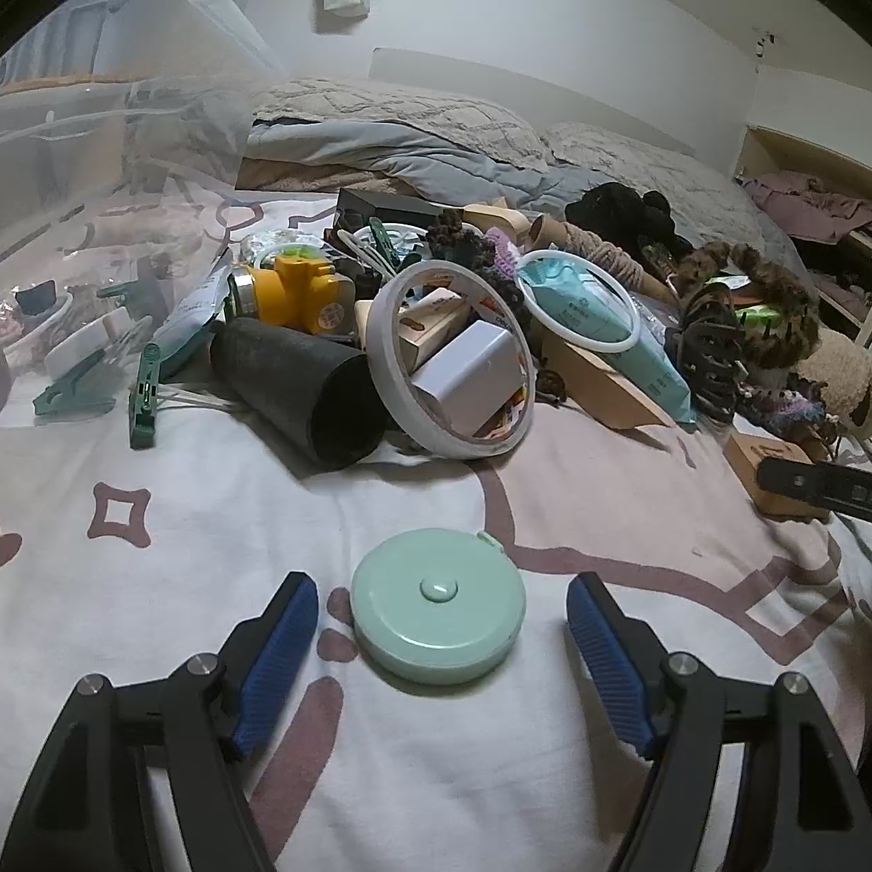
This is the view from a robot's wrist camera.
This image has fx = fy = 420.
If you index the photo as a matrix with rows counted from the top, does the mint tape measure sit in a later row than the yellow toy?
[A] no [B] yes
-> B
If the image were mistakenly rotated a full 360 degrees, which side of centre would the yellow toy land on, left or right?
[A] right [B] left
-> B
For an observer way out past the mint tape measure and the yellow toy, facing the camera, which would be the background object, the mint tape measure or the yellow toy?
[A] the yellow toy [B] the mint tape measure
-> B
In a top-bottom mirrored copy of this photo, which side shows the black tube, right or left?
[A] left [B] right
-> A
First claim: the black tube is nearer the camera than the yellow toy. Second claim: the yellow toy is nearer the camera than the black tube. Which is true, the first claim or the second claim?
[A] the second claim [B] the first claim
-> B
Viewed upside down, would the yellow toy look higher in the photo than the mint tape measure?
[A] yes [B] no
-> B
